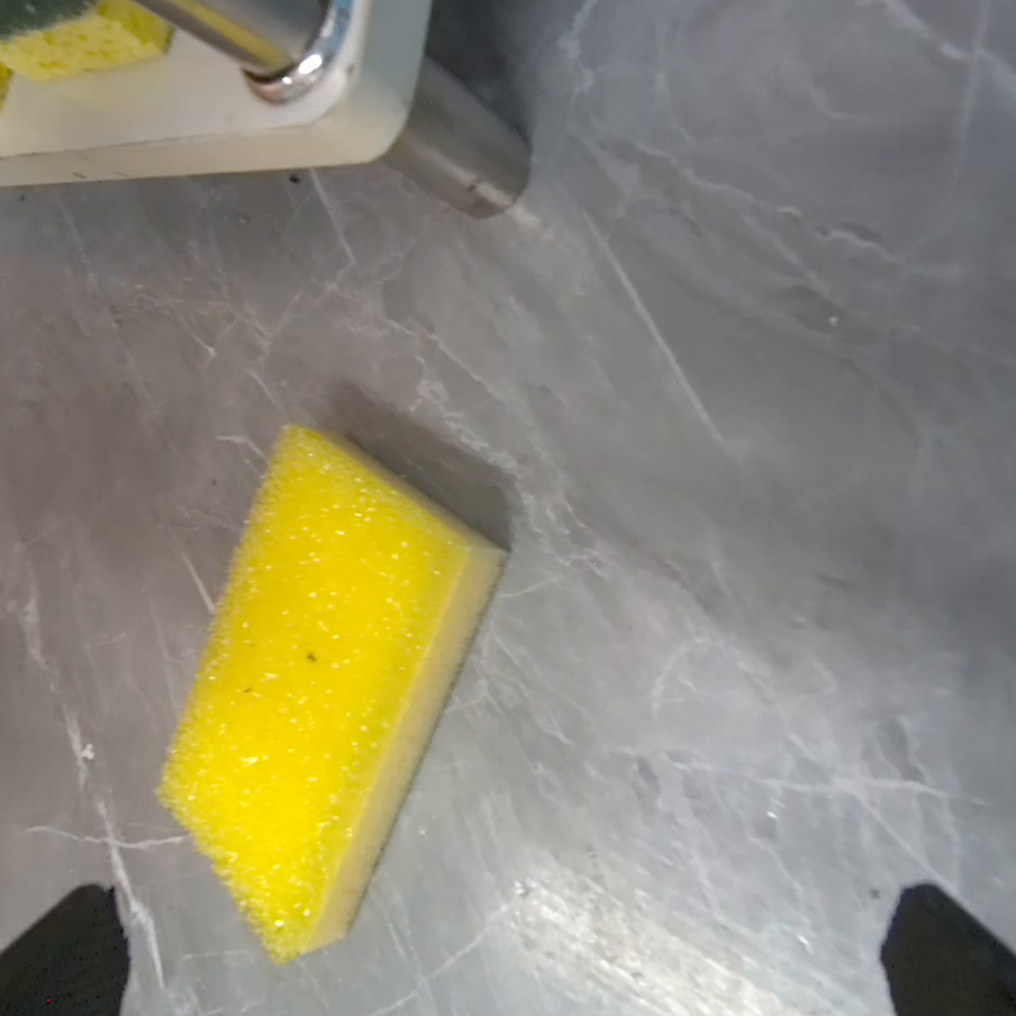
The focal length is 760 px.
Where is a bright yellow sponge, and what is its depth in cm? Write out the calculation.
Location: (363, 578)
Opposite edges: (228, 886), (399, 481)
Apparent span = sqrt((399 - 228)^2 + (886 - 481)^2) = 440 px
Physical span: about 11.3 cm
Depth = focal length * physical span / apparent span = 760 * 11.3 / 440 = 19.5 cm
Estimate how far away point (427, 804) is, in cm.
19.7
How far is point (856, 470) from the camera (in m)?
0.14
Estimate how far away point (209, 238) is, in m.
0.27
